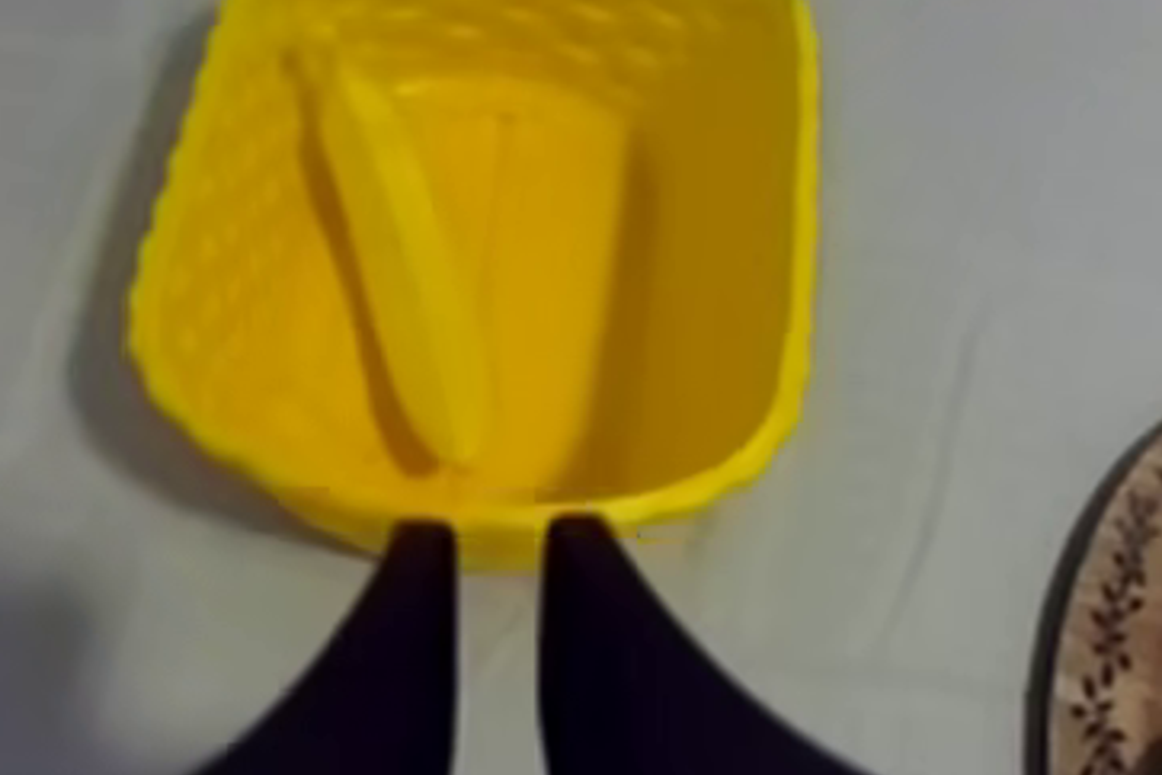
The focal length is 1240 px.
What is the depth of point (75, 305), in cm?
46.7
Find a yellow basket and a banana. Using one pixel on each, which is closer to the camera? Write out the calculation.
Yellow basket: at (753, 200), depth ≈ 40.7 cm
Banana: at (411, 280), depth ≈ 45.9 cm
Compare the depths: 40.7 < 45.9
Answer: yellow basket
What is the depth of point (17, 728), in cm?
39.4
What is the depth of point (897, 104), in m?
0.56
